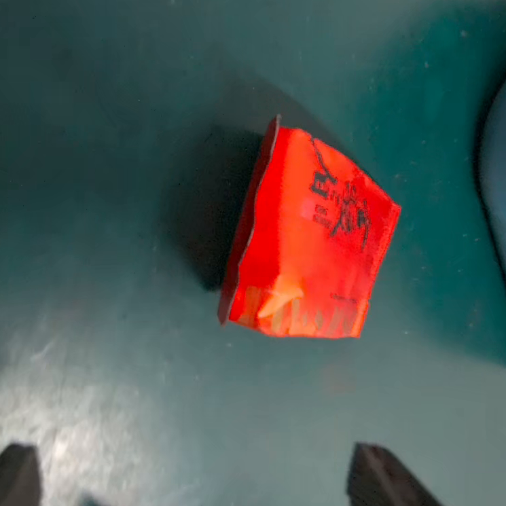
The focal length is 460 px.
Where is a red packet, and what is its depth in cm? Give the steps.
Pixel: (314, 232)
Edges: (282, 336), (339, 152)
Size in the image = √((339 − 282)² + (336 − 152)²) = 193 px
Real size ≈ 5.5 cm
Distance from the camera = focal length × real size / size in the image = 460 × 5.5 / 193 = 13.1 cm
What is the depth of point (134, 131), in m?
0.123
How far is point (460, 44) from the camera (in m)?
0.199
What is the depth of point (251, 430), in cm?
16.6
